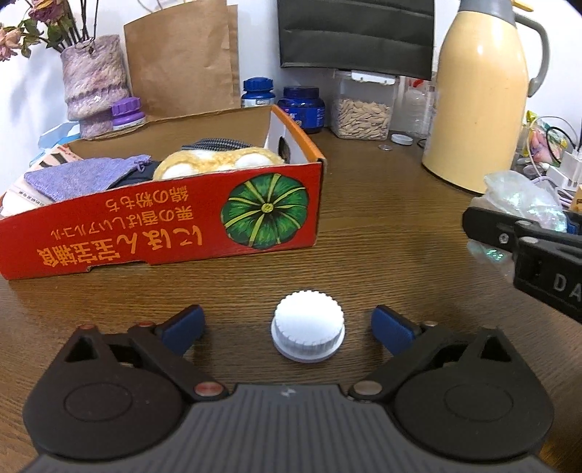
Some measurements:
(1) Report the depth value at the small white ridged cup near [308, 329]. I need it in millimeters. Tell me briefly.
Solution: 133 millimeters, roughly.
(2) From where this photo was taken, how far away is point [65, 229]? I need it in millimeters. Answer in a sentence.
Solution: I'd estimate 148 millimeters.
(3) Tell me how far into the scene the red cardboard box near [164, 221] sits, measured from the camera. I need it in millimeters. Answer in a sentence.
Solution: The red cardboard box near [164, 221] sits about 166 millimeters away.
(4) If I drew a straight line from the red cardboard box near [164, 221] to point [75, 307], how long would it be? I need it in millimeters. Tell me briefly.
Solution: Best guess: 99 millimeters.
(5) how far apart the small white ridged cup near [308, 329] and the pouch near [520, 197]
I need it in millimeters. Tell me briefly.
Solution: Around 134 millimeters.
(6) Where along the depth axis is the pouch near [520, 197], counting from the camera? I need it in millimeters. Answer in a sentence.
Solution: It's roughly 102 millimeters from the lens.
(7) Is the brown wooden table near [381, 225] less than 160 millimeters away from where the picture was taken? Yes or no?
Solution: No.
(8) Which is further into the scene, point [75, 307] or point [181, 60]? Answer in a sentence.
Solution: Point [181, 60] is more distant.
